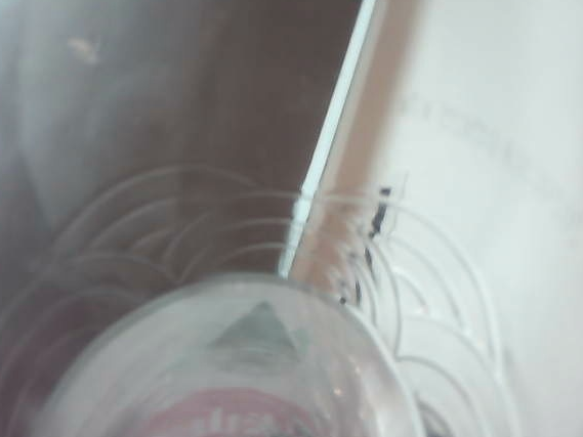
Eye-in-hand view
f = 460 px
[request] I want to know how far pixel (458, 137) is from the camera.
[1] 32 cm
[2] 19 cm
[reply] [1]
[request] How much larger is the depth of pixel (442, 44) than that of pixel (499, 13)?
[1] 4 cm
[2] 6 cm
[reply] [2]
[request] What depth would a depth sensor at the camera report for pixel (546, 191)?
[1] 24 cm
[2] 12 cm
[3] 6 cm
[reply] [1]
